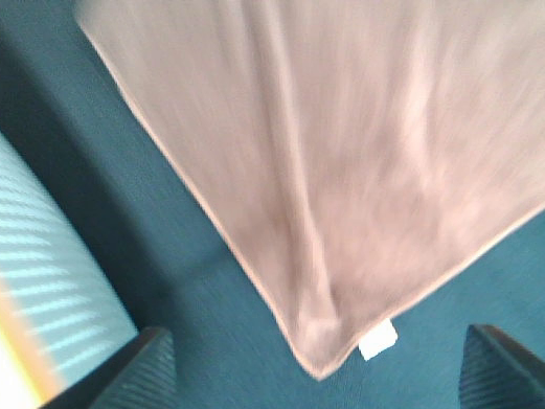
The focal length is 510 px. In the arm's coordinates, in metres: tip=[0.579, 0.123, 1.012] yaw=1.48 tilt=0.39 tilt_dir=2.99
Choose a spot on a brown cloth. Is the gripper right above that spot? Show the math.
Brown cloth: at (362, 143)
Where the gripper would land: (299, 279)
Gap right in the image ≈ 0.048 m
Gap up in the image ≈ 0.107 m
Image right, in the arm's axes = (cos(yaw), sin(yaw)) = (cos(1.48), sin(1.48)) = (0.091, 0.996)
Image up, in the arm's axes = (-sin(yaw), cos(yaw)) = (-0.996, 0.091)
Move = gap right × image right + gap up × image up = 0.048 × (0.091, 0.996) + 0.107 × (-0.996, 0.091) = (-0.102, 0.058) m
Goal = tip + move = (0.579, 0.123) + (-0.102, 0.058) = (0.477, 0.181) m
Length of the move = √((-0.102)² + 0.058²) = 0.117 m
Lined up (within 0.02 m)? 0.117 ≥ 0.02, so no
